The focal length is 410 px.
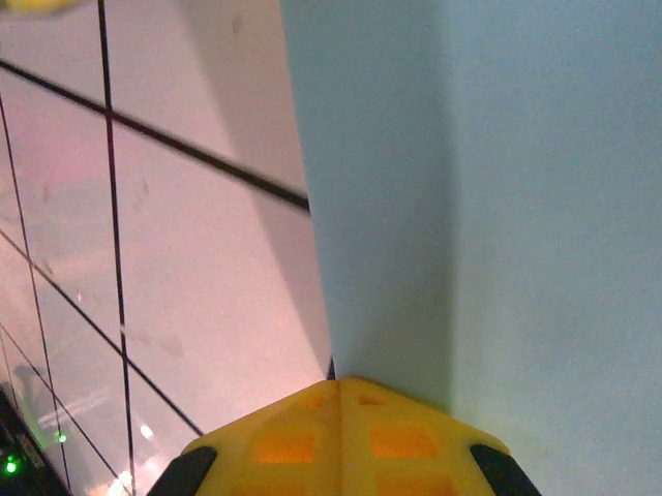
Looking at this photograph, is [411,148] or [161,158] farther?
[161,158]

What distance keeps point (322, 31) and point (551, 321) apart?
2.45 inches

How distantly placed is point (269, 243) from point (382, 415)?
46 mm

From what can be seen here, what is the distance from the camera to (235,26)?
0.281 feet

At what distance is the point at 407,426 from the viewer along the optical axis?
0.070 meters

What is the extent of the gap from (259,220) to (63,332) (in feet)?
0.596

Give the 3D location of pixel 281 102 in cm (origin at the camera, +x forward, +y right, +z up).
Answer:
(8.3, -1.0, 3.0)

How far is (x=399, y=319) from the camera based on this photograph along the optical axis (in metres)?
0.080

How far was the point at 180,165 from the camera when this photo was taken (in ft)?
0.365

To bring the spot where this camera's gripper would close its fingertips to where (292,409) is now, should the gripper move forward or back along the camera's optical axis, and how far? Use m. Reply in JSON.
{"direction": "back", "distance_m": 0.017}

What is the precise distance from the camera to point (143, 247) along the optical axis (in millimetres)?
136

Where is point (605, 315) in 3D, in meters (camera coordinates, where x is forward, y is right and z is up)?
(0.057, 0.038, -0.009)

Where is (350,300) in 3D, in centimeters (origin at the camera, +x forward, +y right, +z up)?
(8.6, 0.4, -1.0)

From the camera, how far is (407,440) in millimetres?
69

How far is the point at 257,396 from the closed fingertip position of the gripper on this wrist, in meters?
0.034

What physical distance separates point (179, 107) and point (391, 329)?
0.077 meters

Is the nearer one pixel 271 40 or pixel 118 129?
pixel 271 40

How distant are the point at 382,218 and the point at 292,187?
0.074ft

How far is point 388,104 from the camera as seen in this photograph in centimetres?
6.9

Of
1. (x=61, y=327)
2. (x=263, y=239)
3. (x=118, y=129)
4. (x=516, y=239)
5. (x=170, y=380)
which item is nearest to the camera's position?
(x=516, y=239)

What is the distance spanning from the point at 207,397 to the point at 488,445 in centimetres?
10.1

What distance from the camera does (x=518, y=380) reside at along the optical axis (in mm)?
68

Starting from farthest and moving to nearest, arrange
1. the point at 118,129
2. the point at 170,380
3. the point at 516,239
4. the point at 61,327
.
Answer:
the point at 61,327
the point at 170,380
the point at 118,129
the point at 516,239

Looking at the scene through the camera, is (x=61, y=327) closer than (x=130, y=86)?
No

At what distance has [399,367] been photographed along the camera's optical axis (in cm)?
8.4

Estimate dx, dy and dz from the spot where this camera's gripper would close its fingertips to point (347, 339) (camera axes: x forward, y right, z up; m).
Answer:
(-0.004, 0.001, 0.015)

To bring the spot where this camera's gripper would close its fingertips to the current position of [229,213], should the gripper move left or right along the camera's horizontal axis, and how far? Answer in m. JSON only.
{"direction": "left", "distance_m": 0.028}
